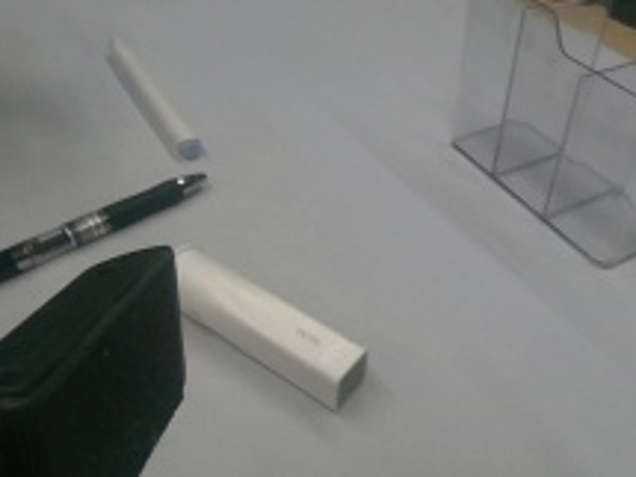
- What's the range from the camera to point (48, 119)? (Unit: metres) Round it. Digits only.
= 0.39
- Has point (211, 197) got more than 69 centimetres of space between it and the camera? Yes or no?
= no
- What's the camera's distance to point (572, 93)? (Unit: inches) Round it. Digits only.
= 11
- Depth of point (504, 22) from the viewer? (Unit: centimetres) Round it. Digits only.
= 30
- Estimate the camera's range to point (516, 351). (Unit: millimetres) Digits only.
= 256
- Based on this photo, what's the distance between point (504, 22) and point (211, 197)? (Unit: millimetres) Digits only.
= 168
